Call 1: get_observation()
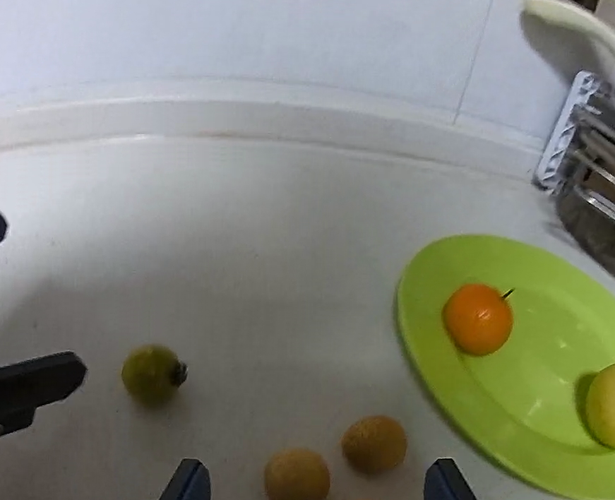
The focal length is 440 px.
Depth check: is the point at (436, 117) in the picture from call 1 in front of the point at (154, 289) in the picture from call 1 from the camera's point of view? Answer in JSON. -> {"result": false}
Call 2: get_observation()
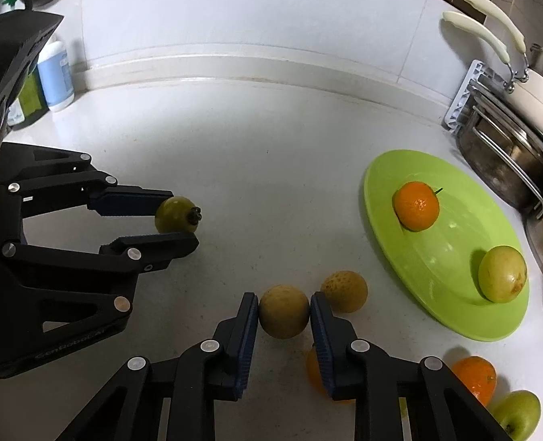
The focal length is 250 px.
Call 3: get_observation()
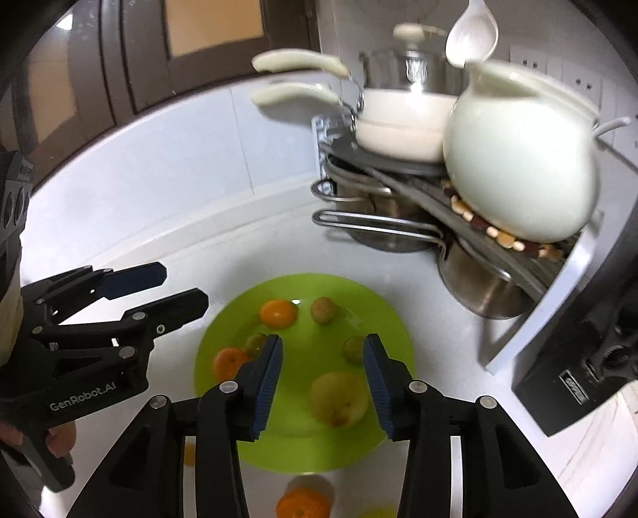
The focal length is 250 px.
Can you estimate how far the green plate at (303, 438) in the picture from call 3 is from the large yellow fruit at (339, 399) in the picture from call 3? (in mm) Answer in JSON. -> {"result_mm": 58}
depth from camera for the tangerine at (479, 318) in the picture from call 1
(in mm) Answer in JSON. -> {"result_mm": 219}
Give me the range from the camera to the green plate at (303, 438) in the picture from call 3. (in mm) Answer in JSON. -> {"result_mm": 175}
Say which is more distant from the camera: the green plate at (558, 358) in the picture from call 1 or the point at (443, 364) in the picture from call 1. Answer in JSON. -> {"result": "green plate at (558, 358) in the picture from call 1"}
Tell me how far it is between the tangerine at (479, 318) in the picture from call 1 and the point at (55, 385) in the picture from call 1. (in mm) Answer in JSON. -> {"result_mm": 200}
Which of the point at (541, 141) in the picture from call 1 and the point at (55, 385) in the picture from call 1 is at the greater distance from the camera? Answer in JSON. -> {"result": "point at (541, 141) in the picture from call 1"}
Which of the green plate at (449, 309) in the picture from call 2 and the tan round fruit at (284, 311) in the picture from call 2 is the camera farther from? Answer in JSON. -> {"result": "green plate"}
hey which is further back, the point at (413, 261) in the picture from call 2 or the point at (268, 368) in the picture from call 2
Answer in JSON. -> {"result": "point at (413, 261) in the picture from call 2"}
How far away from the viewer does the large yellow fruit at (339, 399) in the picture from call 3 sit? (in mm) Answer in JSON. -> {"result_mm": 163}
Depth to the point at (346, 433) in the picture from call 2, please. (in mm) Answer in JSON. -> {"result_mm": 94}
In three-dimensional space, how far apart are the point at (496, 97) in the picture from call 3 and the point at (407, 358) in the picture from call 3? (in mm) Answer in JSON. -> {"result_mm": 228}
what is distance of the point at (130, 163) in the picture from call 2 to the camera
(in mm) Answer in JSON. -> {"result_mm": 207}
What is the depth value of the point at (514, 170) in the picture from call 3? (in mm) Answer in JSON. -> {"result_mm": 113}
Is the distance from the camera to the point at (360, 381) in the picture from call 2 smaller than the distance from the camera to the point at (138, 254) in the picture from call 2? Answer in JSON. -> {"result": true}
